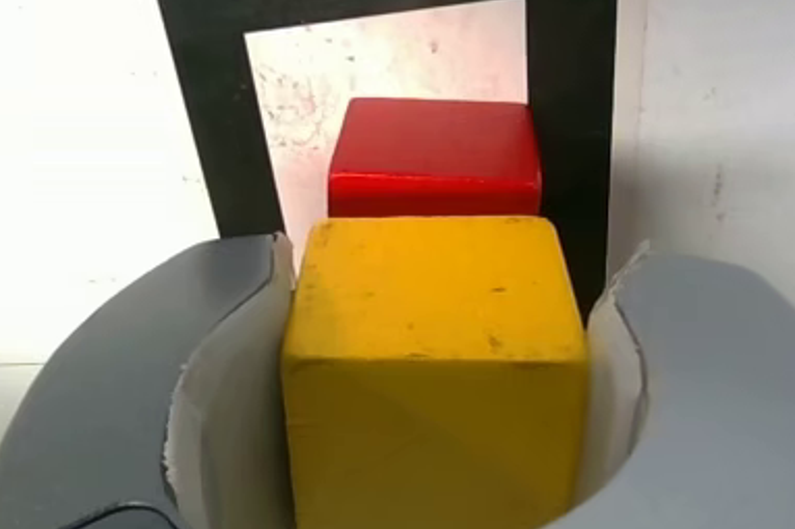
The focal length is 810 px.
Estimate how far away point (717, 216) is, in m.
0.189
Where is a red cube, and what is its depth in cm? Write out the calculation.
Location: (409, 156)
Edges: (335, 157), (538, 157)
Size in the image = 538 - 335 = 203 px
Physical size: about 4.0 cm
Depth = focal length * physical size / size in the image = 810 * 4.0 / 203 = 16.0 cm
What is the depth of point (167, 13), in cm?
18.2
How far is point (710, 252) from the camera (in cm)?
19.5
